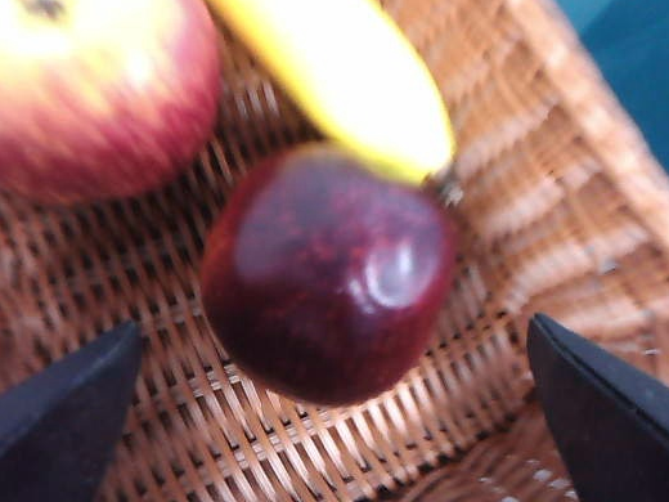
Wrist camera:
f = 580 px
Query: In order to align with the yellow banana, should the arm translate left or right? Use a full sentence.
Result: With respect to the fingers, the yellow banana is located on the left.
Query: In order to align with the larger red-yellow fruit, should the arm translate left or right? Use a full sentence.
Result: With respect to the fingers, the larger red-yellow fruit is located on the left.
Query: In order to align with the wicker basket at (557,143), should the arm translate left or right? Use a full sentence.
Result: With respect to the fingers, the wicker basket is located on the right.
Query: how much to move the arm left or right and up or down so it lines up with the plum
Use a full sentence.
Result: In the wrist camera view, aligning the jaws with the plum takes a move of 0.3 centimetres to the left and 1.2 centimetres up.
